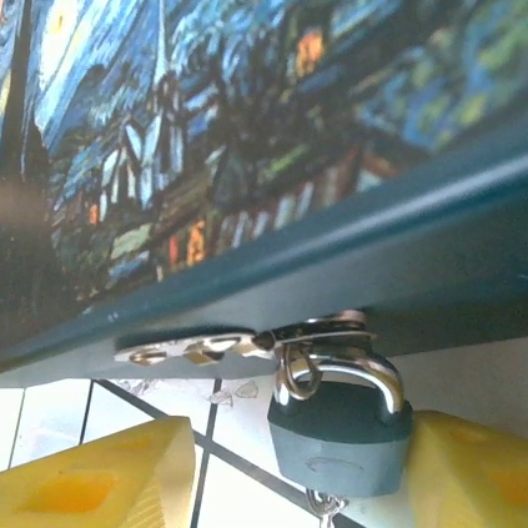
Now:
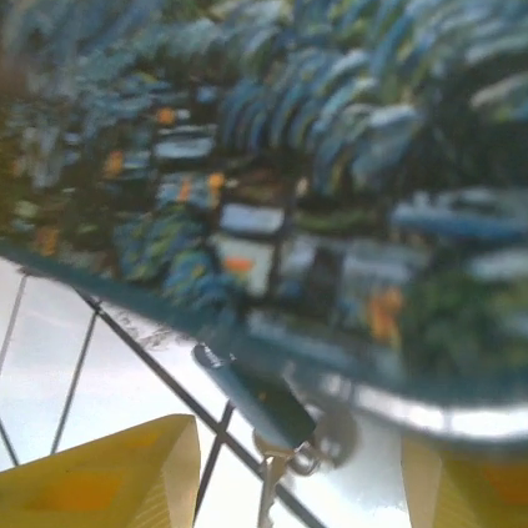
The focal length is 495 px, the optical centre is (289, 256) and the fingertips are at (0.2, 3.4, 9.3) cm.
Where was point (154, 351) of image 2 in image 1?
[145, 395]
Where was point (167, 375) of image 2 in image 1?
[159, 412]
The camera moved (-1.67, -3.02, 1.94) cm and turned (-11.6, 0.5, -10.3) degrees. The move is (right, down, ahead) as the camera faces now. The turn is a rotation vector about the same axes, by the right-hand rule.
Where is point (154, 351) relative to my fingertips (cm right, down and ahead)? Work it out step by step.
Same point in image 1: (145, 395)
Lens distortion: small
Without the rotation = (145, 395) rotated by (11.6, -0.5, 10.3) degrees = (132, 265)
Disparity in y = 265 - 351 = -86 px
Pixels from centre = 265 - 256 = 9 px
Depth = (focal length × move down - pixels from centre × move ahead) / disparity = (495 × (-3.02) - 9 × 1.94) / (-86) = (-1494.9 - 17.46) / (-86) = -1512.36 / (-86) = 17.6 cm
Right of the camera = (x - centre x) × depth / focal length = (154 - 289) × 17.6 / 495 = -4.8 cm
Down from the camera = (y - centre y) × depth / focal length = (351 - 256) × 17.6 / 495 = 3.4 cm
Offset = (right, down, depth) - fingertips = (-4.8, 3.4, 17.6) - (0.2, 3.4, 9.3) = (-5.0, 0.0, 8.3) cm
Between the fingers? no
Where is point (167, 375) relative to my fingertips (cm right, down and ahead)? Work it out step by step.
Same point in image 1: (159, 412)
Lens distortion: small
Without the rotation = (159, 412) rotated by (11.6, -0.5, 10.3) degrees = (143, 283)
Disparity in y = 283 - 375 = -92 px
Pixels from centre = 283 - 256 = 27 px
Depth = (focal length × move down - pixels from centre × move ahead) / disparity = (495 × (-3.02) - 27 × 1.94) / (-92) = (-1494.9 - 52.38) / (-92) = -1547.28 / (-92) = 16.8 cm
Right of the camera = (x - centre x) × depth / focal length = (167 - 289) × 16.8 / 495 = -4.1 cm
Down from the camera = (y - centre y) × depth / focal length = (375 - 256) × 16.8 / 495 = 4.0 cm
Offset = (right, down, depth) - fingertips = (-4.1, 4.0, 16.8) - (0.2, 3.4, 9.3) = (-4.3, 0.6, 7.5) cm
Between the fingers? no
